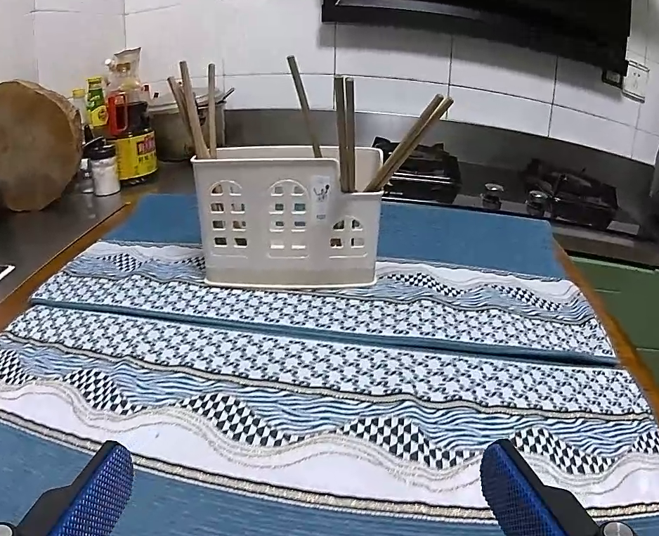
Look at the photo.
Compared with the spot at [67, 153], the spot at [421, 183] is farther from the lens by 207 millimeters.
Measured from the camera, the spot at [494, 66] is 1101 millimeters away.
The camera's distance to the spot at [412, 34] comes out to 1089 millimeters.
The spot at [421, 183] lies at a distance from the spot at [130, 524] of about 878 millimeters.
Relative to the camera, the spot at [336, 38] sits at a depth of 1114 millimeters.
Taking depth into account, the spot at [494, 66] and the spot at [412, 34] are 251 millimeters apart.
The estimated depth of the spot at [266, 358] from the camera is 366 millimeters.
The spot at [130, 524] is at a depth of 214 millimeters.
